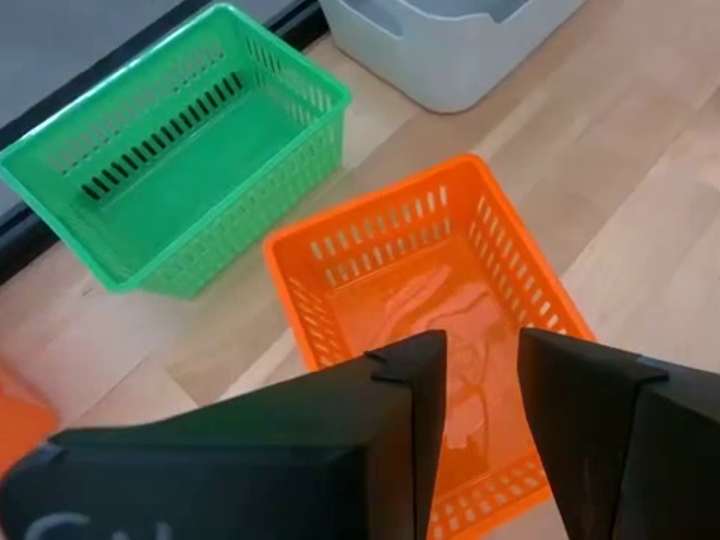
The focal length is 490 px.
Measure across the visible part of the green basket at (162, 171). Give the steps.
True size ~ 15.2 cm
Opposite edges: (70, 247), (293, 51)
Size in pixels = sqrt((293 - 70)**2 + (247 - 51)**2) = 297 px
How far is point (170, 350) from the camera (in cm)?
26.0
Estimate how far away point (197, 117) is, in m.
0.31
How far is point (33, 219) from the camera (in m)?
0.28
